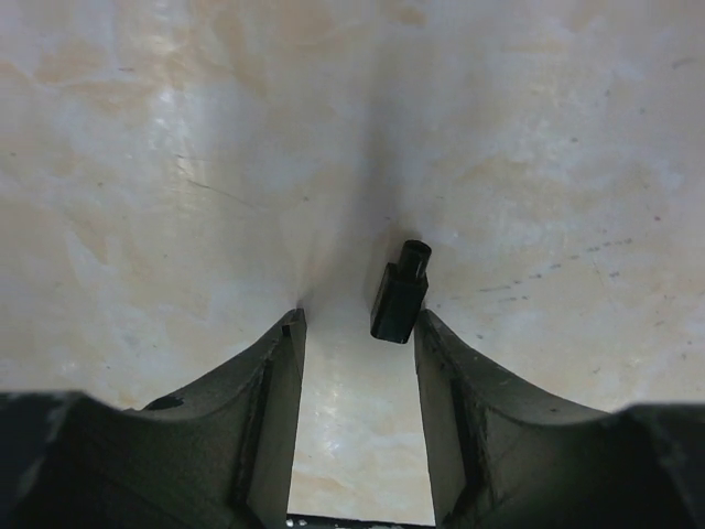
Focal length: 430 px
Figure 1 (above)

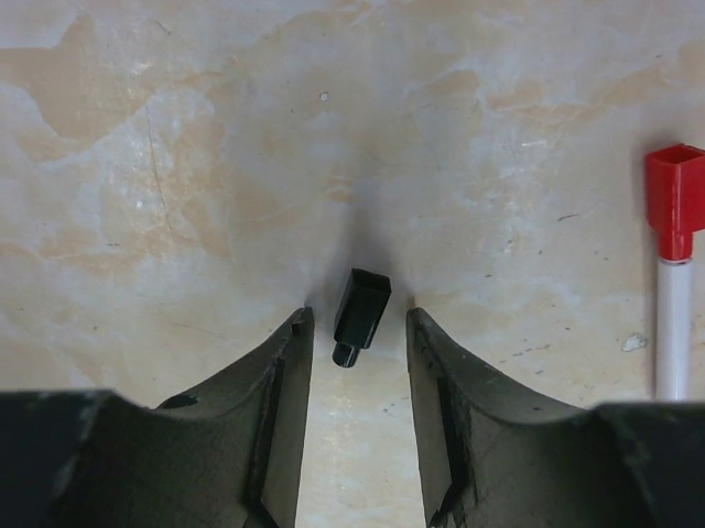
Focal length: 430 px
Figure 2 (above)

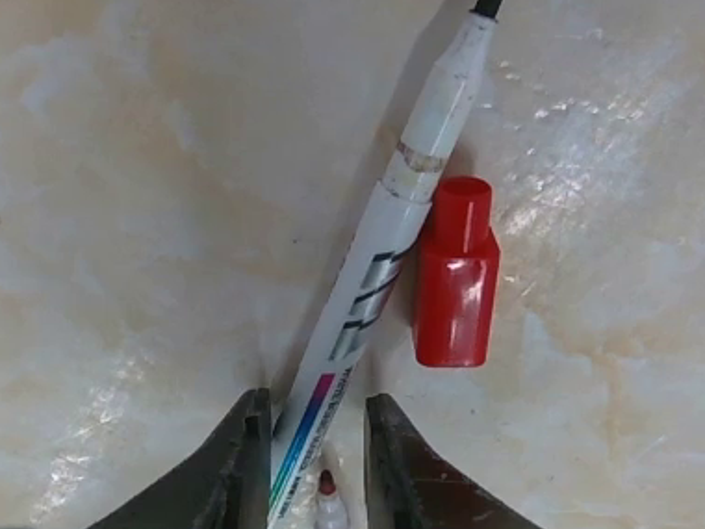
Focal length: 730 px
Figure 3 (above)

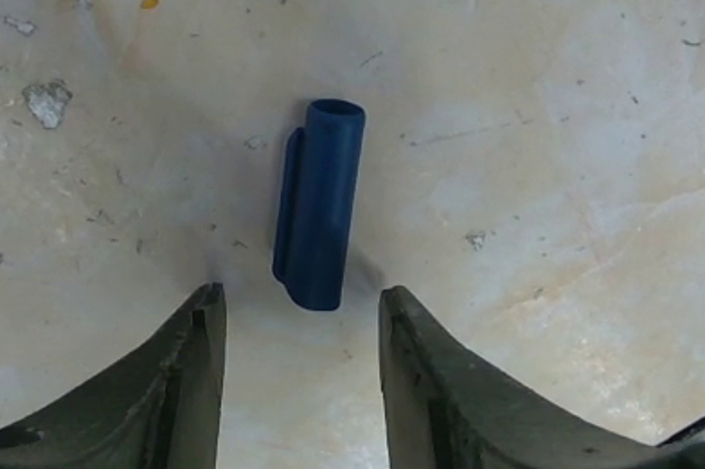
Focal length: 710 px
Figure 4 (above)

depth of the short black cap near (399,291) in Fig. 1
The short black cap near (399,291) in Fig. 1 sits about 138 millimetres away.
